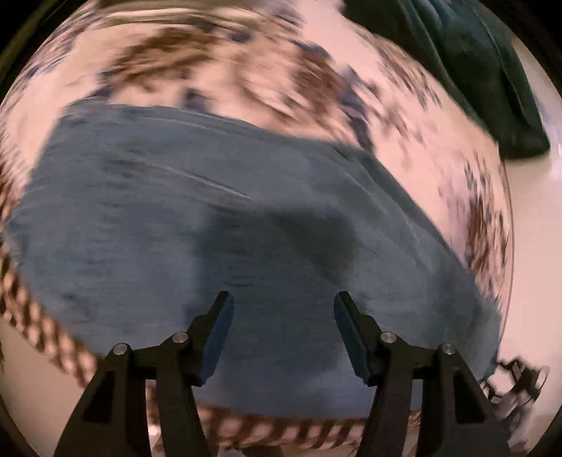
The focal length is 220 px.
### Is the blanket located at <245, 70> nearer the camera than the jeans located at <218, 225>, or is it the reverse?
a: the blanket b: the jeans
b

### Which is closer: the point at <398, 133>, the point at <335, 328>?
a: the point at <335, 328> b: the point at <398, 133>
a

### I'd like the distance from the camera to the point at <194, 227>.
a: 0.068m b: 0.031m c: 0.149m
c

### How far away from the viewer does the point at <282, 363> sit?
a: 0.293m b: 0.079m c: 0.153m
c

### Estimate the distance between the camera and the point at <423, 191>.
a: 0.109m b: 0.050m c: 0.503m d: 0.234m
d

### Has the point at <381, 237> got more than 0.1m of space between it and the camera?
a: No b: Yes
b

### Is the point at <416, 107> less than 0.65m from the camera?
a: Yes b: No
a

